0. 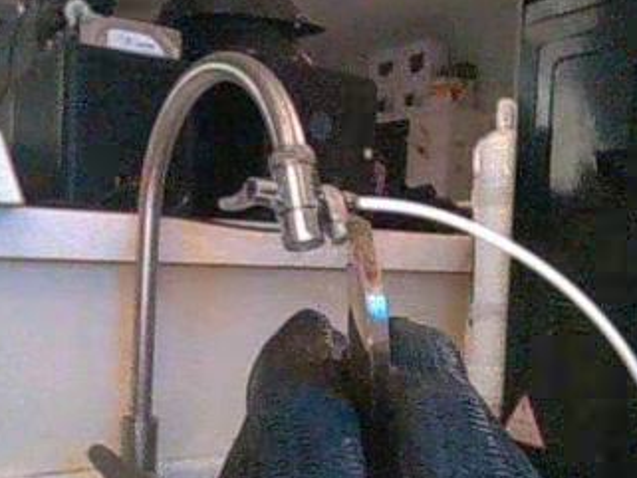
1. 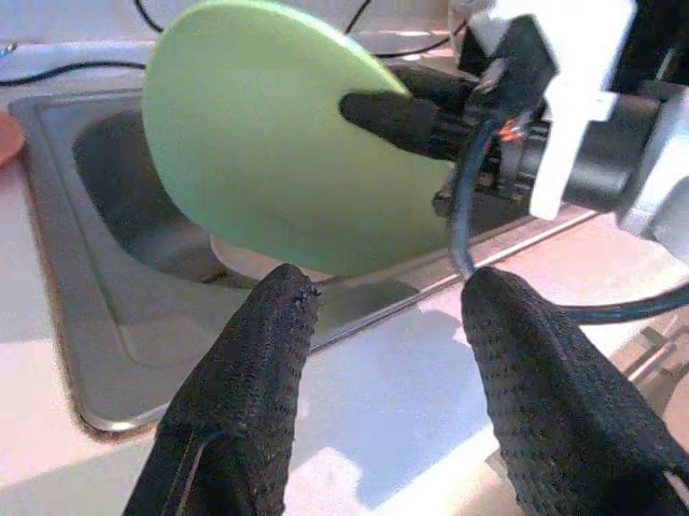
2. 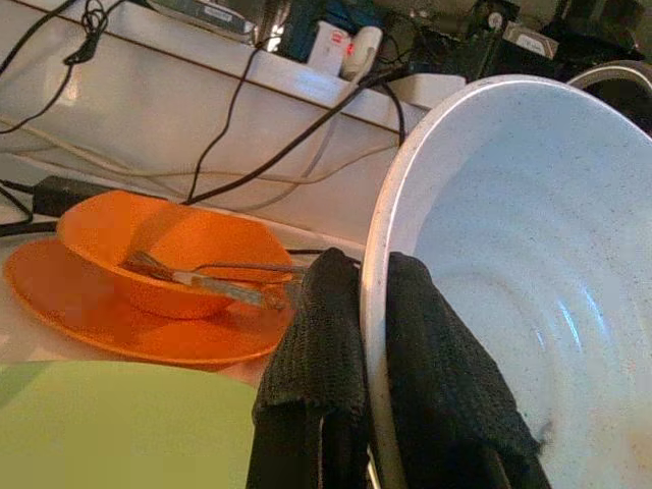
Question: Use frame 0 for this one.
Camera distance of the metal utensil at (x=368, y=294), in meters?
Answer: About 0.090 m.

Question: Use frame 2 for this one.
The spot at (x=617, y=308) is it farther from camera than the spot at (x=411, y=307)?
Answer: Yes.

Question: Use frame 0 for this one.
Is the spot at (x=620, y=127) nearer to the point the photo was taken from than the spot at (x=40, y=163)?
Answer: Yes.

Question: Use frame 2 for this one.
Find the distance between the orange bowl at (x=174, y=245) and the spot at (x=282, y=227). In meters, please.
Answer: About 0.175 m.

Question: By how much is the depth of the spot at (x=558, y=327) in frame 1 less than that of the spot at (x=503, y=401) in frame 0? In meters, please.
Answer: 0.623 m.

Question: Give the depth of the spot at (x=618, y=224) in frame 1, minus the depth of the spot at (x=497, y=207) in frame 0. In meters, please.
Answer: -0.554 m.

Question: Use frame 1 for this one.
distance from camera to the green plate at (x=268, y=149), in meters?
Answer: About 0.268 m.

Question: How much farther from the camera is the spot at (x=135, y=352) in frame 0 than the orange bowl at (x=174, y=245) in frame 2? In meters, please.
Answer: 0.150 m.

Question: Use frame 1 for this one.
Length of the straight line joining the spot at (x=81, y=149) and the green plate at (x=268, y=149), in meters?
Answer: About 0.213 m.

